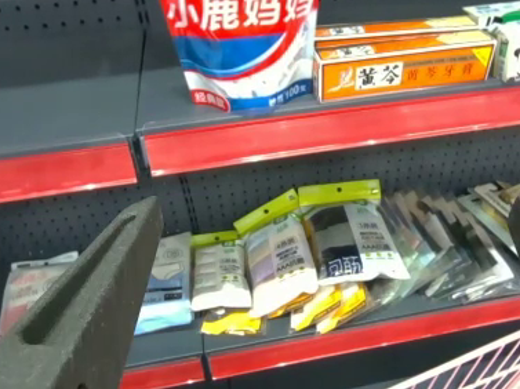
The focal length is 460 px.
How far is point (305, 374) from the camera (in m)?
1.07
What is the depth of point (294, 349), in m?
0.74
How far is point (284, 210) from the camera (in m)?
0.84
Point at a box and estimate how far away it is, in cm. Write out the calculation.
Position in the image: (420, 62)
Endpoints: (401, 40), (407, 89)
Size in the image = √((407 − 401)² + (89 − 40)²) = 49 px
True size ≈ 4.8 cm
Distance = focal length × true size / size in the image = 460 × 4.8 / 49 = 45.1 cm
